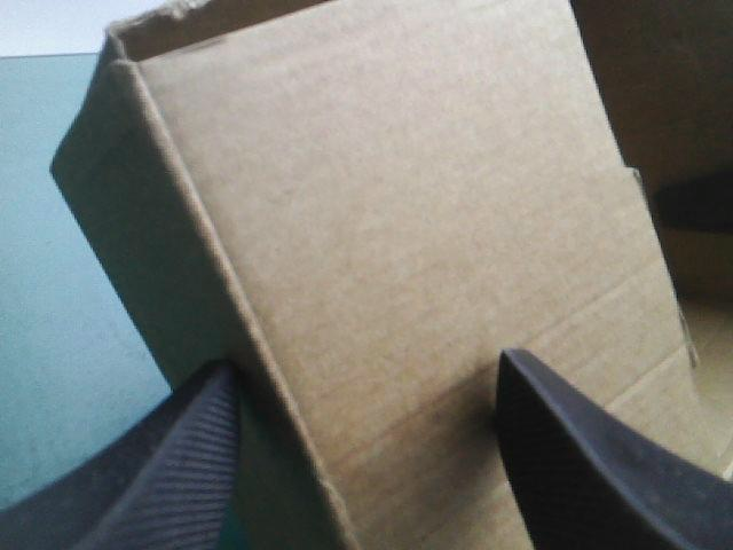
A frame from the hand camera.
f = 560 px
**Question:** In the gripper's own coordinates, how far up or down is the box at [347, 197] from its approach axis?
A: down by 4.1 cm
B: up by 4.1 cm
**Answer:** B

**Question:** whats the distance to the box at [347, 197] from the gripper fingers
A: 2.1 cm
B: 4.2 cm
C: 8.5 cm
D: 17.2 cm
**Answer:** B

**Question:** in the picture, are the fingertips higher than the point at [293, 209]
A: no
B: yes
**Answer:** A

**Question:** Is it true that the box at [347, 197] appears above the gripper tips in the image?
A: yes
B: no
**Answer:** A

